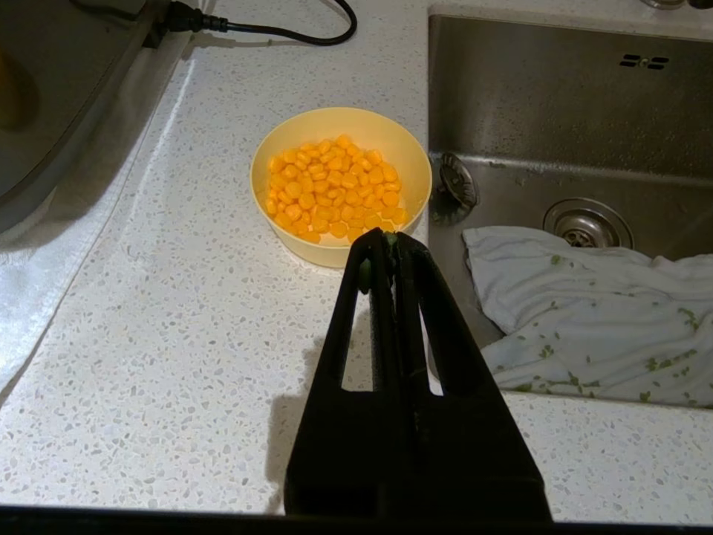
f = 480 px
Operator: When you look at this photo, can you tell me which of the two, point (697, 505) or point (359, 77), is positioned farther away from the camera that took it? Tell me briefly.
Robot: Probably point (359, 77).
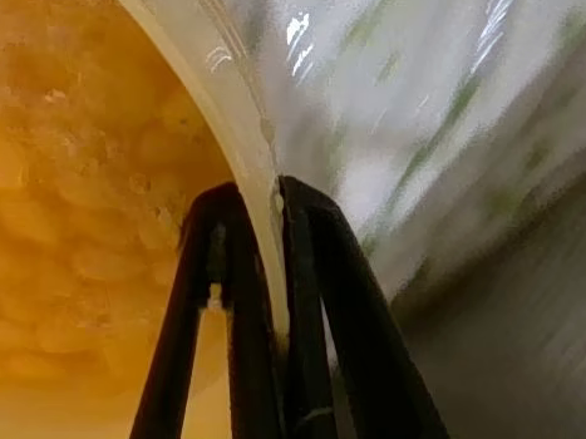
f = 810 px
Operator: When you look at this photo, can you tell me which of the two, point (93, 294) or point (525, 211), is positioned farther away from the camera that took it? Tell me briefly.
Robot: Probably point (525, 211).
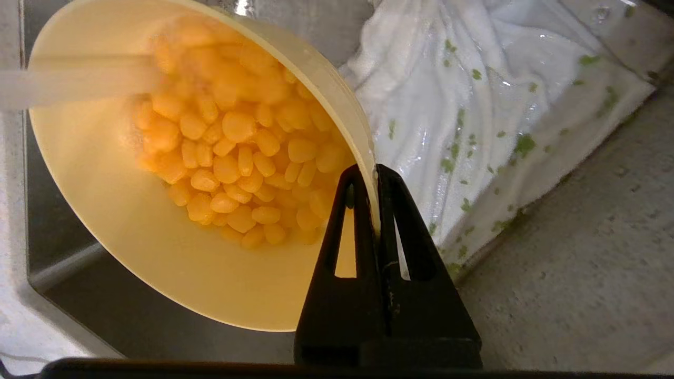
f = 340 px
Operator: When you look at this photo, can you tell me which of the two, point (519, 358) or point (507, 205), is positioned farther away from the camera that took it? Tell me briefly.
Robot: Probably point (507, 205).
